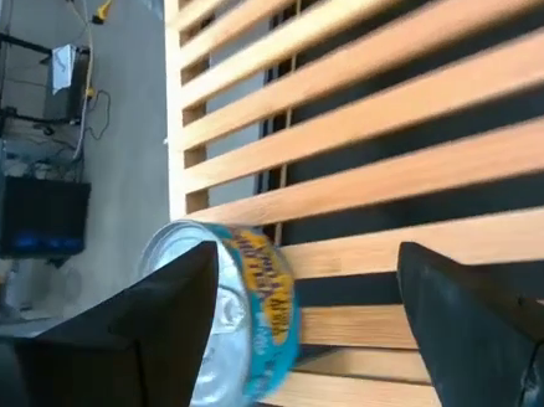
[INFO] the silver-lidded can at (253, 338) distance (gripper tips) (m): 0.061
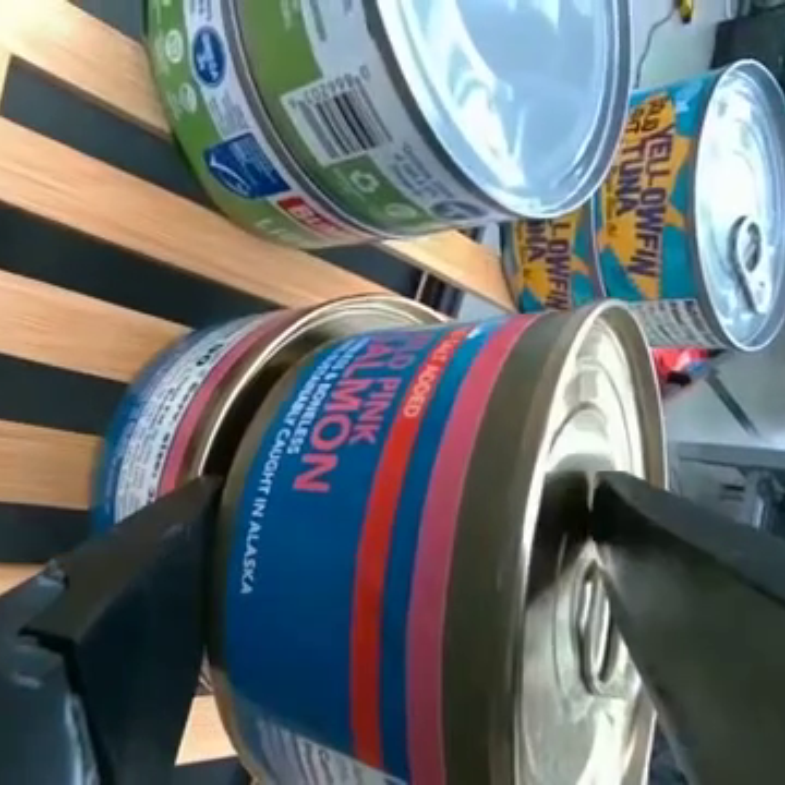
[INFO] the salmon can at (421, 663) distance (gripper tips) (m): 0.033
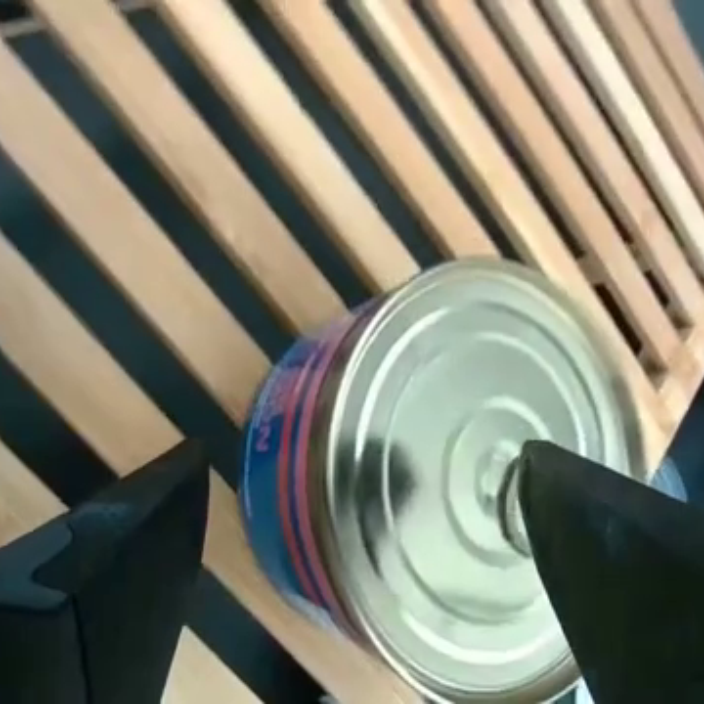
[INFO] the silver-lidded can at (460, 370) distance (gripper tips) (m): 0.030
